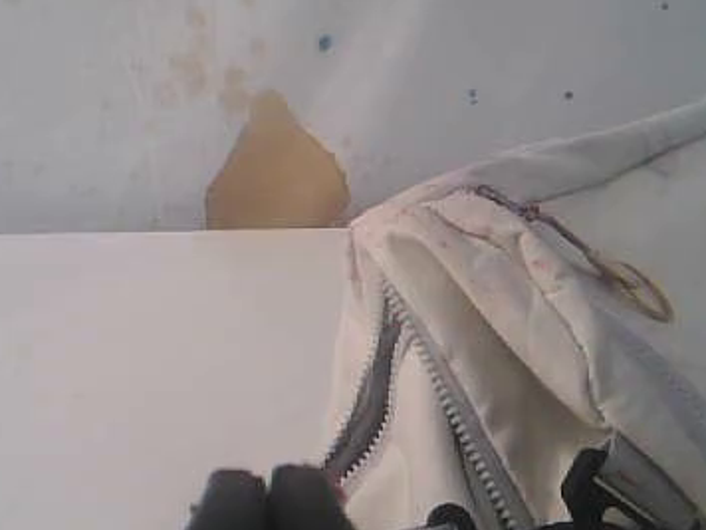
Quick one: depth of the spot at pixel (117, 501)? 41.0 cm
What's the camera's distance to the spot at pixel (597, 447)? 32.1 cm
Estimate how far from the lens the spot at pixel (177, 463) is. 43.1 cm
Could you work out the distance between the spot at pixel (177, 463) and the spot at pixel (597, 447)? 19.3 cm
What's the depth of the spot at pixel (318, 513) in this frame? 10.1 cm
